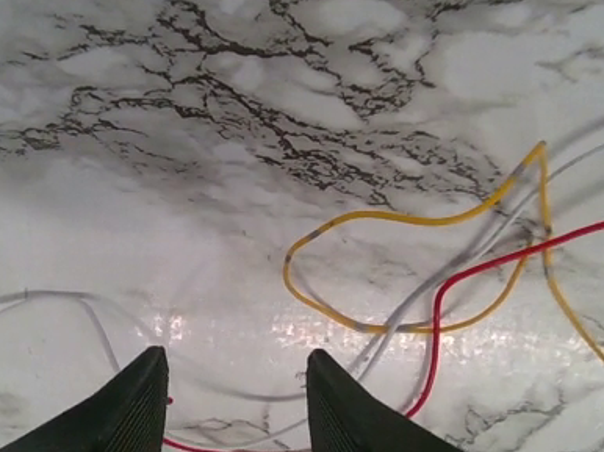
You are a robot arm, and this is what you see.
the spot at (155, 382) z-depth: 5.0 in
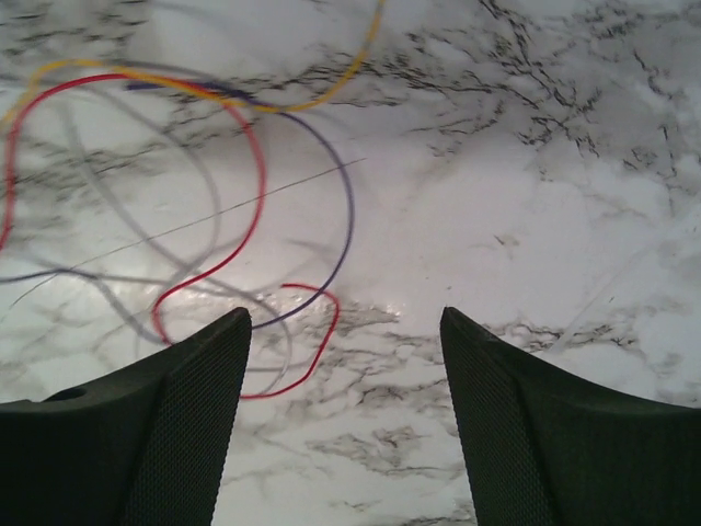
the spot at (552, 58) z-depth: 7.1 in
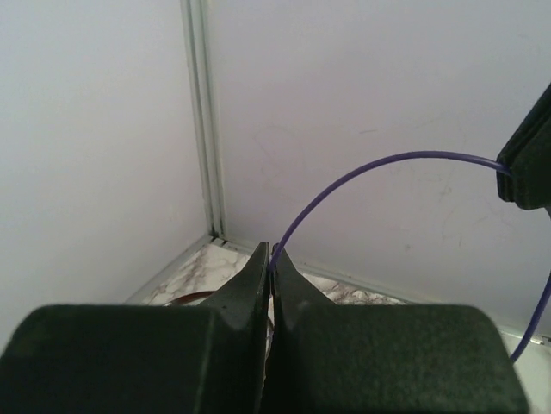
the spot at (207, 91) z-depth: 25.1 in
